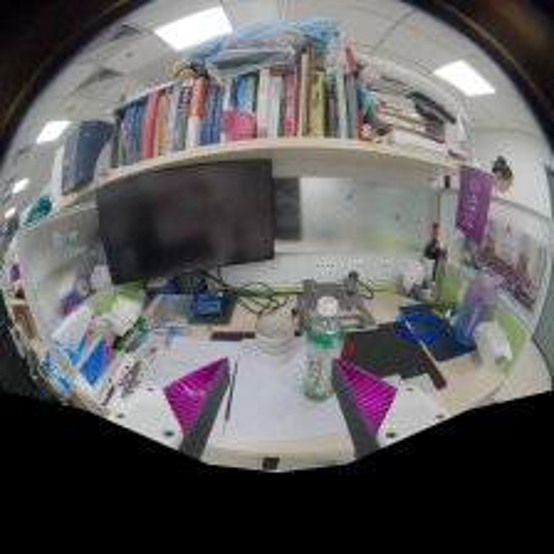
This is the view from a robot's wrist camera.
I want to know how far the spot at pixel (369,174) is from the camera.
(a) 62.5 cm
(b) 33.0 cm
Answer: (a)
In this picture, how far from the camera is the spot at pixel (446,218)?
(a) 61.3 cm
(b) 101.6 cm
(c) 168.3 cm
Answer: (a)
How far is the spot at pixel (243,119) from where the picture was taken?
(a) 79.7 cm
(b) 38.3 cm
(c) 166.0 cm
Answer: (b)
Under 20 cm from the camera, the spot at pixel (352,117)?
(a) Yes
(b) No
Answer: (b)
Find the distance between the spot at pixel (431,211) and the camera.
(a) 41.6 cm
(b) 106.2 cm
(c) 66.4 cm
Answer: (c)
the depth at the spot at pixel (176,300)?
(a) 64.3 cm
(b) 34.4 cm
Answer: (a)
